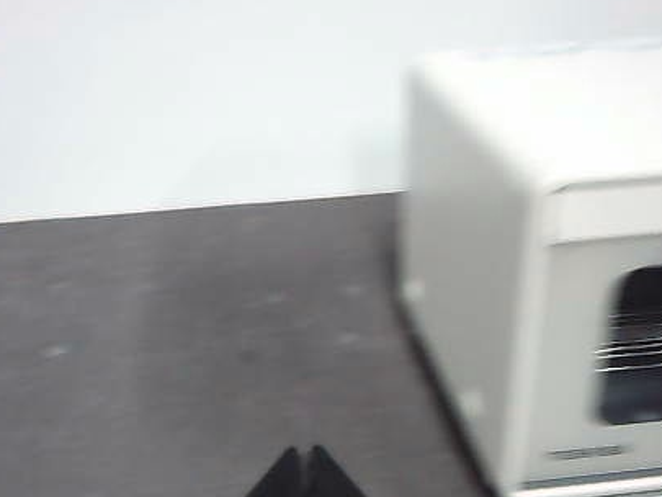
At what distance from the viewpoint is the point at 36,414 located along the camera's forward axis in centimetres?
48.0

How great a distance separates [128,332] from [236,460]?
17.3cm

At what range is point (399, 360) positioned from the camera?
1.740 ft

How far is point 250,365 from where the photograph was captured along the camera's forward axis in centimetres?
52.6

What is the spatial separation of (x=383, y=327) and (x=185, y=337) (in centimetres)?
15.2

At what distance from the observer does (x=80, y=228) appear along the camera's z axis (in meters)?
0.737

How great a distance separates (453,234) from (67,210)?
0.485m

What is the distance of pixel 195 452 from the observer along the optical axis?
0.447 m

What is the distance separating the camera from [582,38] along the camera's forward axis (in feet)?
2.466

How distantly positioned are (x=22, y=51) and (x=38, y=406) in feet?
1.151

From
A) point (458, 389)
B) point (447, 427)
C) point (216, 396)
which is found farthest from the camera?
point (216, 396)

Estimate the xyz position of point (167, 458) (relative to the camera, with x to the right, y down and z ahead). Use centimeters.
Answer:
(-9.9, 12.7, 44.1)

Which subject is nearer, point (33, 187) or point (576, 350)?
point (576, 350)

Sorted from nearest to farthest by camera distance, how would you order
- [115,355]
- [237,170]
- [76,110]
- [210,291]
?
[115,355] → [210,291] → [76,110] → [237,170]

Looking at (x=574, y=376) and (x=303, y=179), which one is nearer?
(x=574, y=376)

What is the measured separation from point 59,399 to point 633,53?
42.1 cm

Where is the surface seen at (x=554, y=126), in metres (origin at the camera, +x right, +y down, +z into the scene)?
(0.097, -0.053, 0.330)

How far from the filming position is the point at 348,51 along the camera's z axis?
72.5cm

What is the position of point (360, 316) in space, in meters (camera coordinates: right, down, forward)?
(0.023, 0.054, 0.584)

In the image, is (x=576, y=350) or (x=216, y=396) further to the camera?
(x=216, y=396)

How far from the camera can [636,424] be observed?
14.26 inches

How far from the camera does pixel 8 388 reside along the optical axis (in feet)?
1.655

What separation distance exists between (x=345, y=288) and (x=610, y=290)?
12.76 inches
